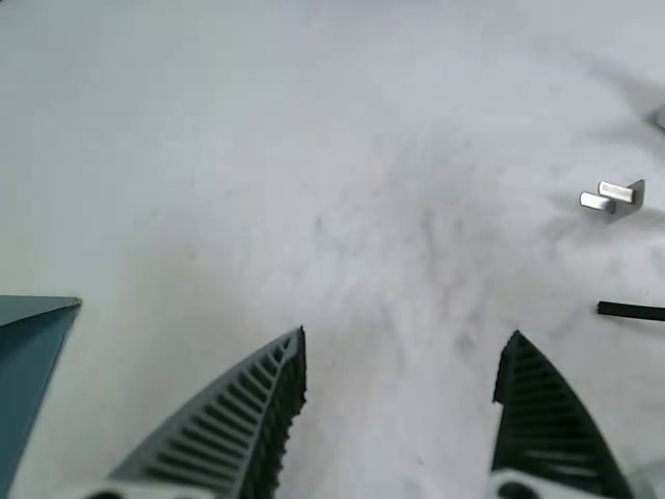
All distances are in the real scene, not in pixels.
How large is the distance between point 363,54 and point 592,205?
134 millimetres

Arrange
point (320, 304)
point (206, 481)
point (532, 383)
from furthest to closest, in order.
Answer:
1. point (320, 304)
2. point (532, 383)
3. point (206, 481)

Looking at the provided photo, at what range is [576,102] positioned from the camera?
0.716ft

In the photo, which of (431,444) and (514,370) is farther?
(431,444)

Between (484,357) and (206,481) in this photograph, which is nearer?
(206,481)

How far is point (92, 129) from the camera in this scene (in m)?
0.25

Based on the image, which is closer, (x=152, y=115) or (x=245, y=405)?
(x=245, y=405)

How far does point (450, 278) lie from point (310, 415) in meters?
0.08

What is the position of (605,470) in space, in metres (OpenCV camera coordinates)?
(0.047, 0.038, 0.079)

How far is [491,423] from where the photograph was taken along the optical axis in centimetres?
16.4

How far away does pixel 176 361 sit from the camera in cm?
18.8

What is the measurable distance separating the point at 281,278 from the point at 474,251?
0.263 ft

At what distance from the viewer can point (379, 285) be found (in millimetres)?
191

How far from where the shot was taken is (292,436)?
0.17m

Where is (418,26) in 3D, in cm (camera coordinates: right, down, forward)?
(5.1, -11.5, 25.2)

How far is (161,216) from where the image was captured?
0.22m

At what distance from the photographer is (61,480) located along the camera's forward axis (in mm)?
173

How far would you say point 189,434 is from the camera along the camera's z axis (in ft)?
0.29

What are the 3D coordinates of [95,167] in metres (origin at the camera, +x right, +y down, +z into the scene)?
(-0.113, -0.038, 0.236)

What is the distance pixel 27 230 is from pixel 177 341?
0.324 feet

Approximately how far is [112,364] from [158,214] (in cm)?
6.9

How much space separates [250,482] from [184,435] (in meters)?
0.01

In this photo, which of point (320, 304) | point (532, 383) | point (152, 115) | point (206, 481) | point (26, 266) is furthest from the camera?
point (152, 115)
